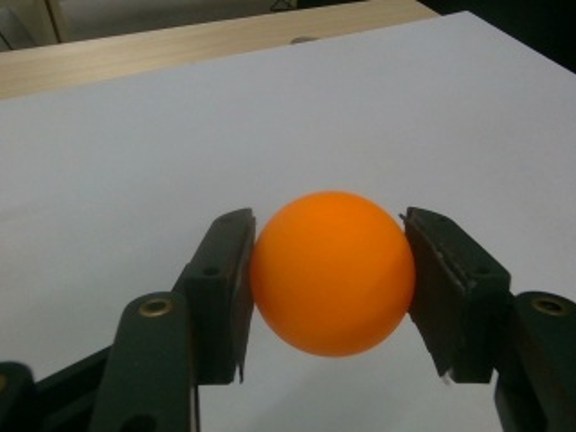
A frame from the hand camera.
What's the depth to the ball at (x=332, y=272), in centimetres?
Roughly 7.4 centimetres
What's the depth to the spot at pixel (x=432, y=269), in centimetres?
Roughly 7.7 centimetres
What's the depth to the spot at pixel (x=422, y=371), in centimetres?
Roughly 19.4 centimetres
